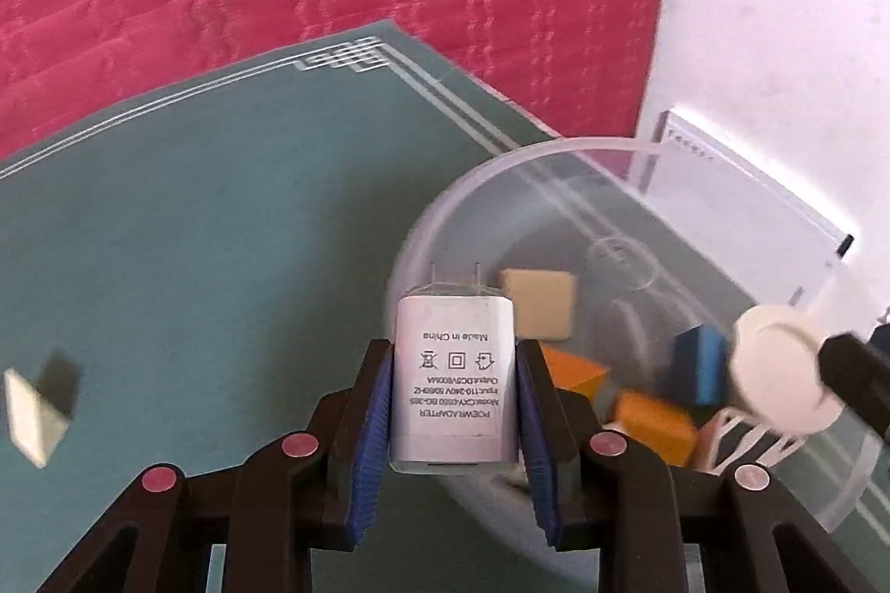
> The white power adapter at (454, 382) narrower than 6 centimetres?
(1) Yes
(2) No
(1)
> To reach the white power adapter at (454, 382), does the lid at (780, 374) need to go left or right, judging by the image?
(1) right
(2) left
(2)
